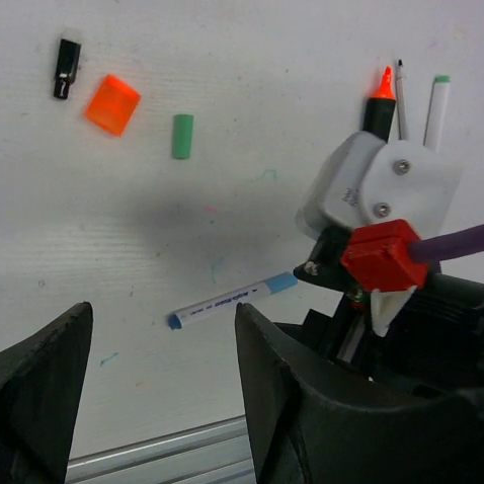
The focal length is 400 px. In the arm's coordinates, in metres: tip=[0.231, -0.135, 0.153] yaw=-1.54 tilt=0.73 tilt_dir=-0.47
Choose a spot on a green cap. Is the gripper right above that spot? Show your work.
Green cap: at (182, 122)
Going straight down, the gripper lands at: (93, 238)
Error right in the picture ≈ 0.065 m
Error up in the picture ≈ 0.081 m
Picture right, in the arm's axes = (cos(yaw), sin(yaw)) = (cos(-1.54), sin(-1.54)) = (0.031, -1.000)
Picture up, in the arm's axes = (-sin(yaw), cos(yaw)) = (1.000, 0.031)
Move = error right × picture right + error up × picture up = 0.065 × (0.031, -1.000) + 0.081 × (1.000, 0.031) = (0.083, -0.062) m
Goal = tip + move = (0.231, -0.135) + (0.083, -0.062) = (0.314, -0.197) m
Length of the move = √(0.083² + (-0.062)²) = 0.104 m
Lined up (within 0.02 m)? 0.104 ≥ 0.02, so no
